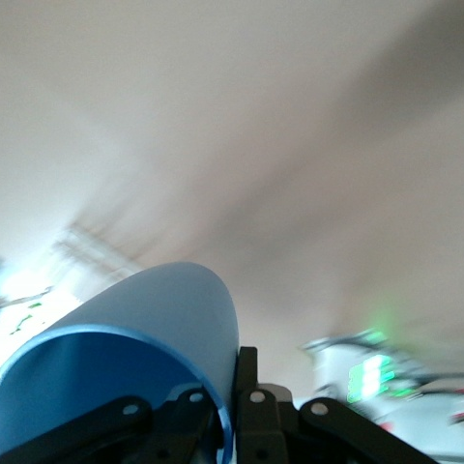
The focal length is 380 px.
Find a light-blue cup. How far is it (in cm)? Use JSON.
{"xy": [156, 335], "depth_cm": 10.8}
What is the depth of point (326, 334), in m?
0.812
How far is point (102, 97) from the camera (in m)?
0.512
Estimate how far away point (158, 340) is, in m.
0.106
